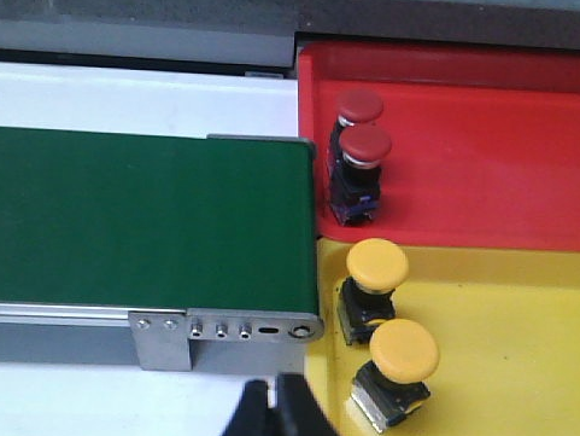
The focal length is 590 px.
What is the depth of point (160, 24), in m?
0.55
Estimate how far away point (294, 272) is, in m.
0.36
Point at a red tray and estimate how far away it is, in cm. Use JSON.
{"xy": [525, 151], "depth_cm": 53.5}
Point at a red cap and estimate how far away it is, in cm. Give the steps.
Pixel: (359, 105)
Endpoints: (338, 106), (382, 106)
Apparent size = 382 − 338 = 44 px
Real size ≈ 3.3 cm
Distance from the camera = focal length × real size ÷ apparent size = 590 × 3.3 ÷ 44 = 44.2 cm
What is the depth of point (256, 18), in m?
0.54
